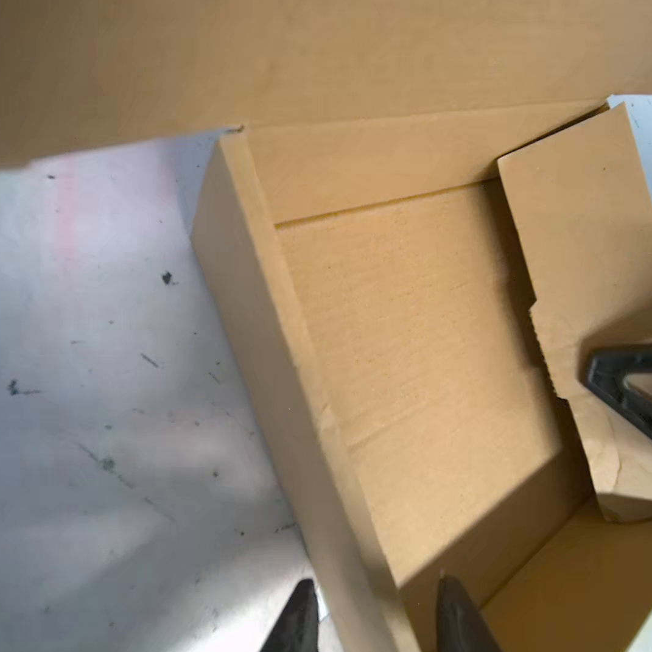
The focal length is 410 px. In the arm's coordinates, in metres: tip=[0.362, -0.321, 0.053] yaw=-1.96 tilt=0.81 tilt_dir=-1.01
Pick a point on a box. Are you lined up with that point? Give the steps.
Box: at (384, 247)
Spot straight below the gripper: (377, 583)
Error right in the image ≈ 0.023 m
Error up in the image ≈ 0.092 m
Image right, in the arm's axes = (cos(yaw), sin(yaw)) = (cos(-1.96), sin(-1.96)) = (-0.379, -0.925)
Image up, in the arm's axes = (-sin(yaw), cos(yaw)) = (0.925, -0.379)
Move = error right × image right + error up × image up = 0.023 × (-0.379, -0.925) + 0.092 × (0.925, -0.379) = (0.076, -0.056) m
Target = tip + move = (0.362, -0.321) + (0.076, -0.056) = (0.438, -0.377) m
Length of the move = √(0.076² + (-0.056)²) = 0.094 m
Lined up (within 0.02 m)? 0.094 ≥ 0.02, so no
